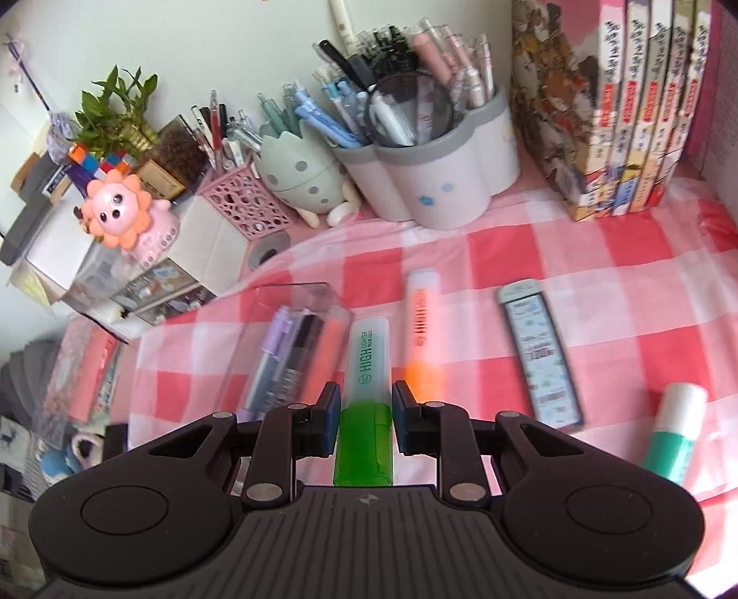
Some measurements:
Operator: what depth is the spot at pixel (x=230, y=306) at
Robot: 12.8 in
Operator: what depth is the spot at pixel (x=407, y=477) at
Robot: 7.7 in
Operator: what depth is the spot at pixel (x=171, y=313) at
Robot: 14.3 in
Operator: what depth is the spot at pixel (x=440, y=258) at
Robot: 10.6 in
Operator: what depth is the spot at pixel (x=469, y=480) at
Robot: 2.4 in
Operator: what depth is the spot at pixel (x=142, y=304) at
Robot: 13.8 in
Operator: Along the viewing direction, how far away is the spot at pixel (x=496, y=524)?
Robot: 1.9 in
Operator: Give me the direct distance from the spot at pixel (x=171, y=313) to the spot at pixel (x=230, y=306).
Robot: 4.1 in
